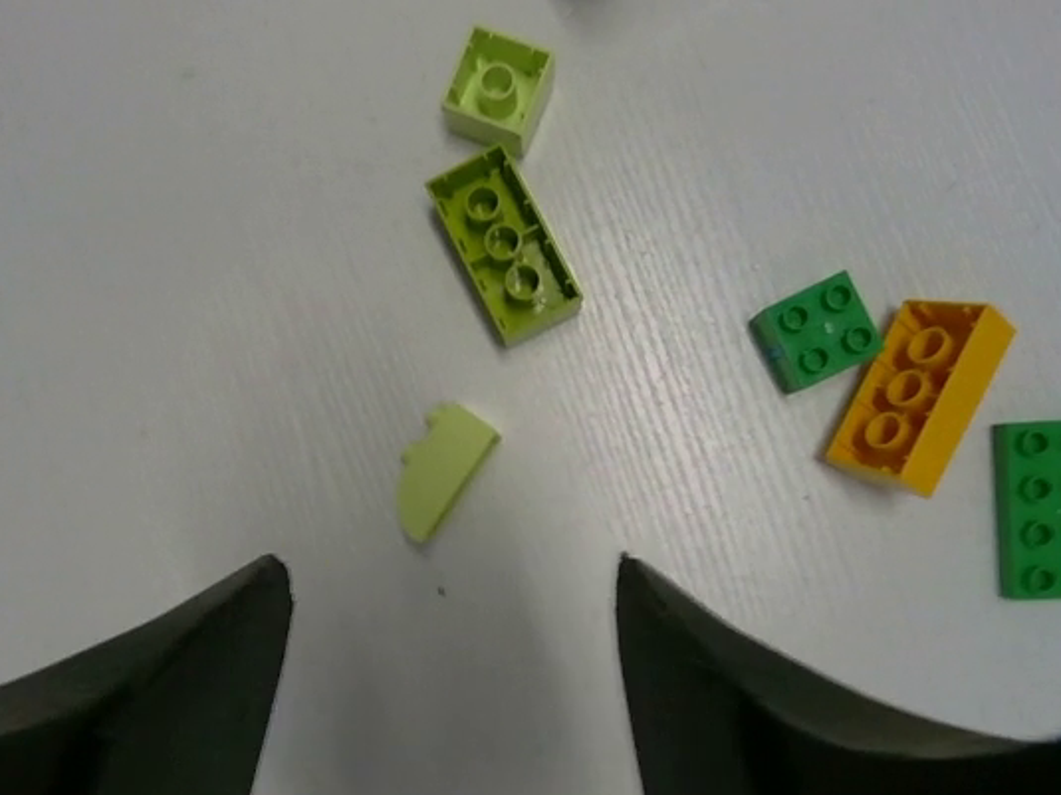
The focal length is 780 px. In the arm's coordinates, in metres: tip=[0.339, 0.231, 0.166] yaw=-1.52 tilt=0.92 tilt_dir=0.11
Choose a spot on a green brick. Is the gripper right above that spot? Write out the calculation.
Green brick: pixel (1050, 490)
Spot straight below the gripper: (496, 543)
Gap right in the image ≈ 0.194 m
Gap up in the image ≈ 0.022 m
Image right, in the arm's axes = (cos(yaw), sin(yaw)) = (cos(-1.52), sin(-1.52)) = (0.051, -0.999)
Image up, in the arm's axes = (-sin(yaw), cos(yaw)) = (0.999, 0.051)
Move = gap right × image right + gap up × image up = 0.194 × (0.051, -0.999) + 0.022 × (0.999, 0.051) = (0.032, -0.193) m
Target = tip + move = (0.339, 0.231) + (0.032, -0.193) = (0.371, 0.038) m
Distance to move = √(0.032² + (-0.193)²) = 0.196 m
Lined up (within 0.02 m)? 0.196 ≥ 0.02, so no
